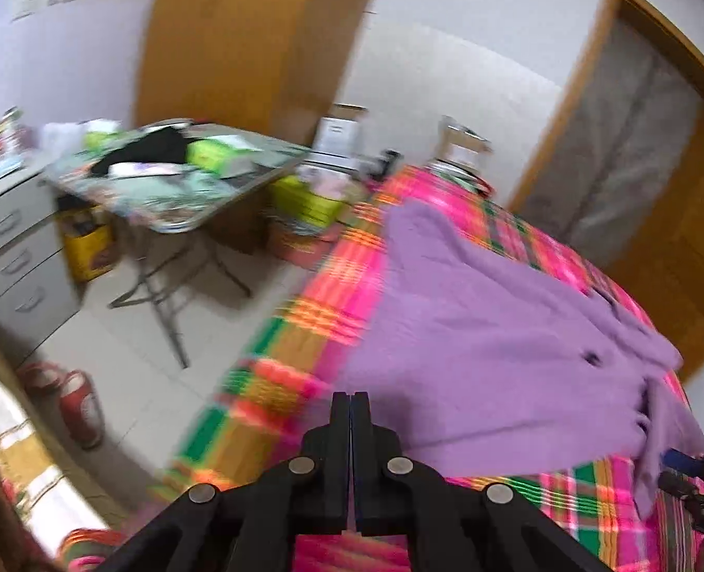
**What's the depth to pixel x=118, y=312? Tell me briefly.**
Pixel x=118, y=312 sits about 915 mm away.

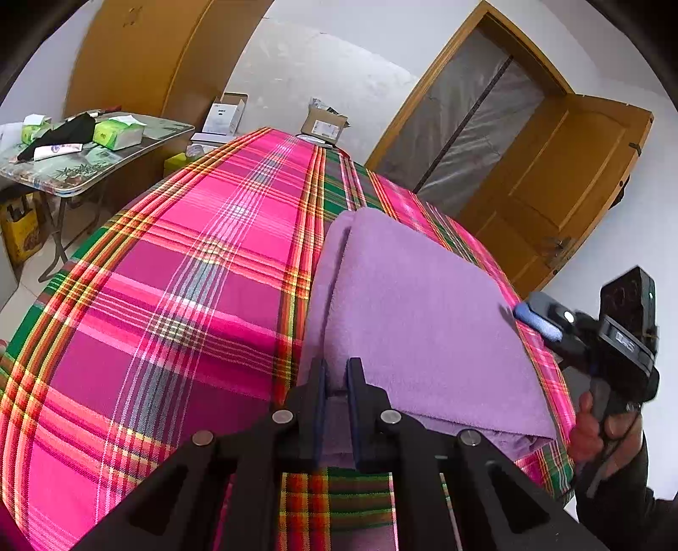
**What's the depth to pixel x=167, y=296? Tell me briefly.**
Pixel x=167, y=296 sits about 126 mm away.

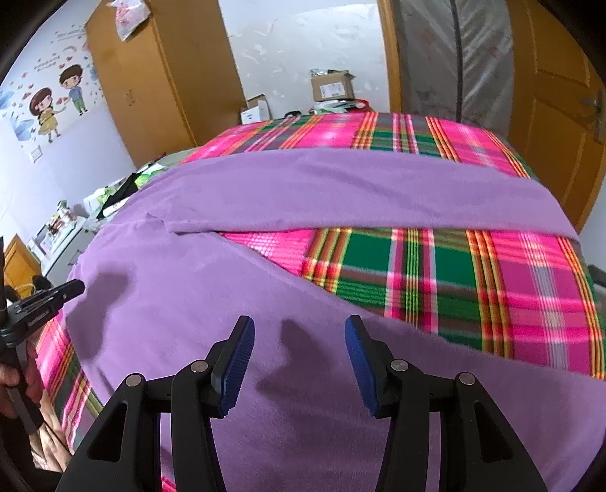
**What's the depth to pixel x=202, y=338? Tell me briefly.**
Pixel x=202, y=338 sits about 158 mm away.

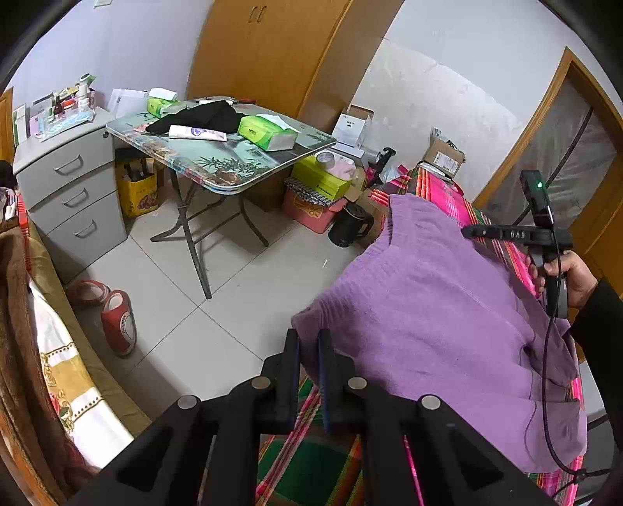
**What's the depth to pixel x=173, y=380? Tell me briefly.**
Pixel x=173, y=380 sits about 624 mm away.

